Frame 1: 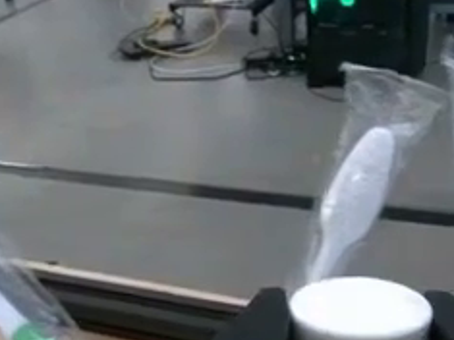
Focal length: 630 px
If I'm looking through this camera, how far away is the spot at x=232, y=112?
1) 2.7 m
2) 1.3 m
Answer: 1) 2.7 m
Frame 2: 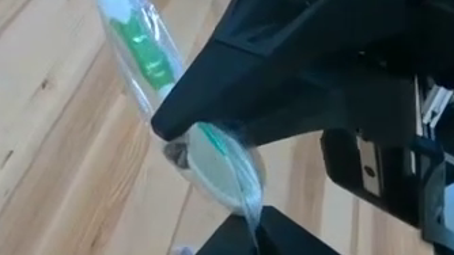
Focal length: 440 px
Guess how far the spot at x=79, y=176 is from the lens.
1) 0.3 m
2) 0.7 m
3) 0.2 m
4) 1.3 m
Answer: 1) 0.3 m
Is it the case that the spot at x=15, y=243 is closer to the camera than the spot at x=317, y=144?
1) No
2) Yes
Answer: 2) Yes
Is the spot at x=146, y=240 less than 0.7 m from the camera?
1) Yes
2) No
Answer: 1) Yes
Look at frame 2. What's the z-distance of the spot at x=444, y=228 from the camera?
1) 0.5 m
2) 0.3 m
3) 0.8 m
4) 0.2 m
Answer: 1) 0.5 m
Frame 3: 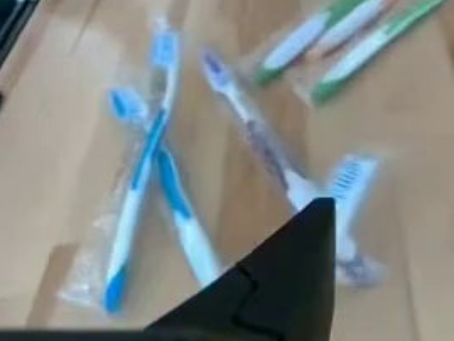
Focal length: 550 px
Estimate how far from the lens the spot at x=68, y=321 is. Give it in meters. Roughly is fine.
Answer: 0.3 m
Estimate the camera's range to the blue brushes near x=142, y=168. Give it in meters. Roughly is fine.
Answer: 0.3 m
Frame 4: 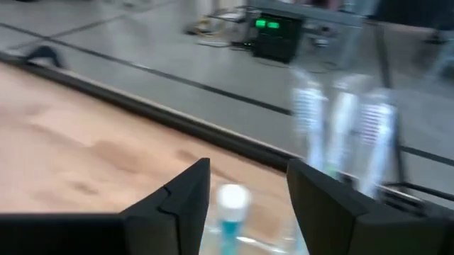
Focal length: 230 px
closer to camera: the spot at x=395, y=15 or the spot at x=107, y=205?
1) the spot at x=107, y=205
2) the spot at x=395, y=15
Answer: 1) the spot at x=107, y=205
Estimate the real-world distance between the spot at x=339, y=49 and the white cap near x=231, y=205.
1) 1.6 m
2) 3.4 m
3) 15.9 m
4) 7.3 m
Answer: 2) 3.4 m
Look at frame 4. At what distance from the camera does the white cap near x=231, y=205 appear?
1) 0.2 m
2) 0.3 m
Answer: 1) 0.2 m
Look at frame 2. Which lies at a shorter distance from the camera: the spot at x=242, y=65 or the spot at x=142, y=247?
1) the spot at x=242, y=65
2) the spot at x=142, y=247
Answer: 1) the spot at x=242, y=65
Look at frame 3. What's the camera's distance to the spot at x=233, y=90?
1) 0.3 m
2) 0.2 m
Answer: 1) 0.3 m
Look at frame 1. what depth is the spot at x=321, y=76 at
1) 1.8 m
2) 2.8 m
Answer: 2) 2.8 m
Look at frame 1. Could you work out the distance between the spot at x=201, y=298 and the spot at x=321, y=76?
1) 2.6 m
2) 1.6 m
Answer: 1) 2.6 m
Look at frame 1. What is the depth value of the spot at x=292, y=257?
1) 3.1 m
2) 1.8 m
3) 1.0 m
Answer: 2) 1.8 m
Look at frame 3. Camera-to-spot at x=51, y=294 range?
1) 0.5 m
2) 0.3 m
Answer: 2) 0.3 m
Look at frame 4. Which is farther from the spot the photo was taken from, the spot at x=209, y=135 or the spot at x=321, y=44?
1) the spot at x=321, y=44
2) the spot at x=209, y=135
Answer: 1) the spot at x=321, y=44
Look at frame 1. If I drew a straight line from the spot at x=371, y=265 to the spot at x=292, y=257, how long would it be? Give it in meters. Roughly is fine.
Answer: 0.2 m
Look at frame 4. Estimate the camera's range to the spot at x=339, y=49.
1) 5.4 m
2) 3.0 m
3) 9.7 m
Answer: 2) 3.0 m
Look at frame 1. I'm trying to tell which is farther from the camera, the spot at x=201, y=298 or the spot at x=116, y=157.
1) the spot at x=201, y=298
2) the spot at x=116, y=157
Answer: 2) the spot at x=116, y=157
